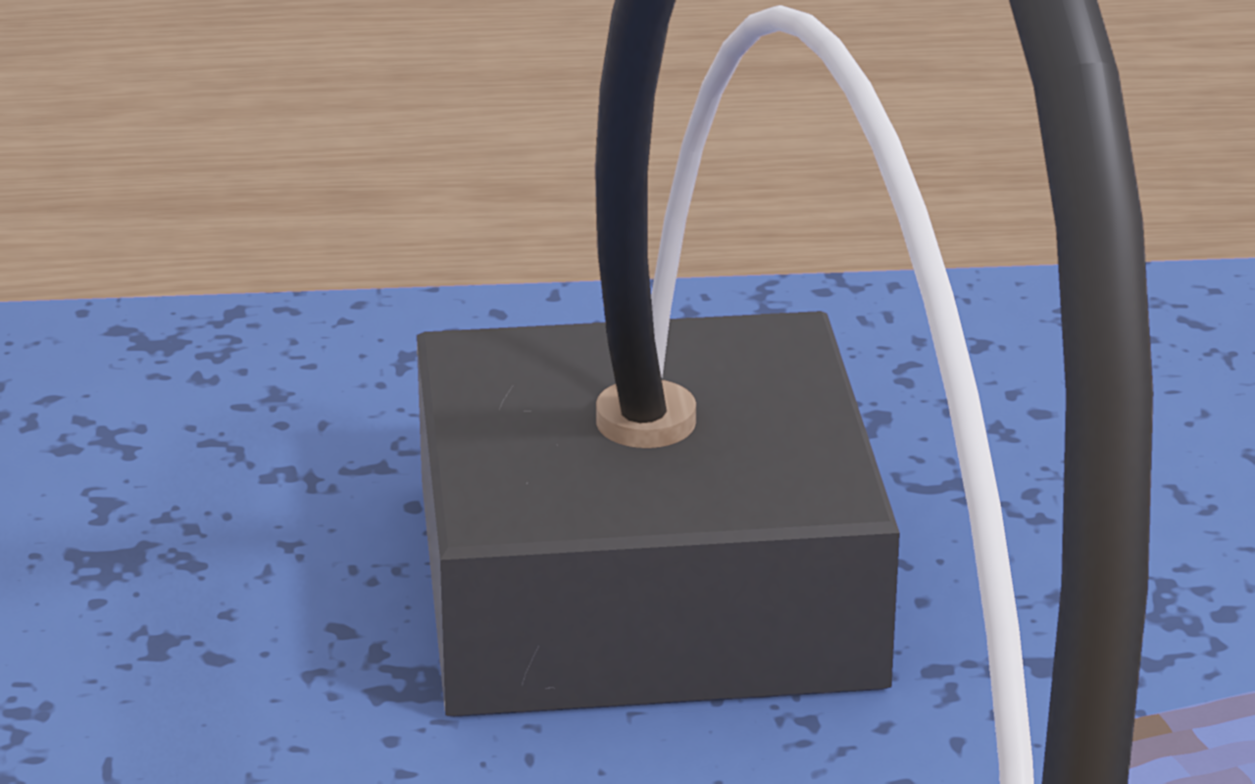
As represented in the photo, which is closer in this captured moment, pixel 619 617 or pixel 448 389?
pixel 619 617

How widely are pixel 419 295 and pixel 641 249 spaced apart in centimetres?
23.6

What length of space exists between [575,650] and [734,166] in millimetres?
2271

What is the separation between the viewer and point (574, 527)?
739 mm

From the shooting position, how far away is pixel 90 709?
75.9cm

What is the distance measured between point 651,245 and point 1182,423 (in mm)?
2004

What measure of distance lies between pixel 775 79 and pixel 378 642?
7.925ft

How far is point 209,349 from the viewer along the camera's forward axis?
905 mm

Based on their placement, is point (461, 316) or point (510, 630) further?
point (461, 316)

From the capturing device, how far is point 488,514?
744 mm

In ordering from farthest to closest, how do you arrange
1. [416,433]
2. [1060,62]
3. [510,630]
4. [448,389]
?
[416,433], [448,389], [510,630], [1060,62]

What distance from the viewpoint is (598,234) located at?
2.299 feet

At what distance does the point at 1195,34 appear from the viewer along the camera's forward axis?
325.4 cm

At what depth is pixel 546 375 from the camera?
31.43 inches

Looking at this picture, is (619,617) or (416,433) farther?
(416,433)

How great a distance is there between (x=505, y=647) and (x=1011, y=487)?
0.540ft

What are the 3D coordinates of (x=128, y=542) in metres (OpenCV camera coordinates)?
(-0.126, 0.038, 0.820)

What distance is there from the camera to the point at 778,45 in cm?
323.1

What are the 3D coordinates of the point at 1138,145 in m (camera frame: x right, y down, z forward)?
(0.480, -0.232, 3.039)

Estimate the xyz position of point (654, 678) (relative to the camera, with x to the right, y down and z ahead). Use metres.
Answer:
(0.006, 0.067, 0.755)

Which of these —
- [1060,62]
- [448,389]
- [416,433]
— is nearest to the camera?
[1060,62]

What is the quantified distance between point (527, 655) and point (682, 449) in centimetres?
6.3

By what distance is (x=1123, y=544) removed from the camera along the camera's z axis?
0.413 m
